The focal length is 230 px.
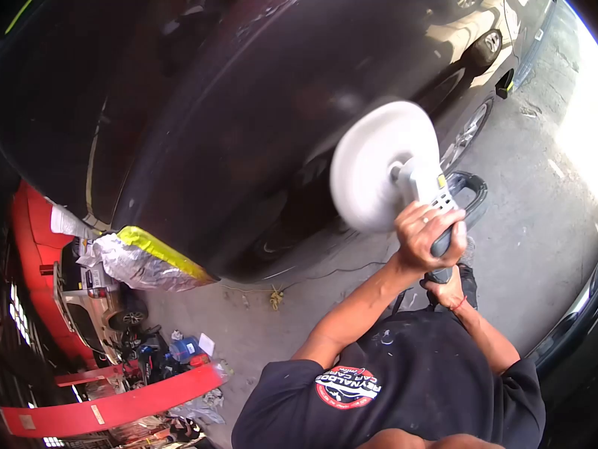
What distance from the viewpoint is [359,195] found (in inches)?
13.93

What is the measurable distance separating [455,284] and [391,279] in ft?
0.65

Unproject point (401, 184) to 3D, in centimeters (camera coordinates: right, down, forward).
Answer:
(15.5, -6.0, 31.9)

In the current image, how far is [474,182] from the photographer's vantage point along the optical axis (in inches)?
11.44

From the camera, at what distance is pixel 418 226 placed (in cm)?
26.0

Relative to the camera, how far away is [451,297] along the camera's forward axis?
14.71 inches

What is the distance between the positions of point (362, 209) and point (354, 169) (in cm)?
7.1

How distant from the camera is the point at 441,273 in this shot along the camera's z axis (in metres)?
0.38

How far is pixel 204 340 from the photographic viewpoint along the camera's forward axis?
2504mm

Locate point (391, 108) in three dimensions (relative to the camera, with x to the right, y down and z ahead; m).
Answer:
(0.140, -0.176, 0.295)

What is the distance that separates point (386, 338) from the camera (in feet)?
1.16

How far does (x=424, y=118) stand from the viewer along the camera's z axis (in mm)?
327

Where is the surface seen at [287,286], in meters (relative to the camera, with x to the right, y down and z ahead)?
(-0.085, 0.461, 1.658)

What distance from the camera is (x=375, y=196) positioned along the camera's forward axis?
1.173 feet

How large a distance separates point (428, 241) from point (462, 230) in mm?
50
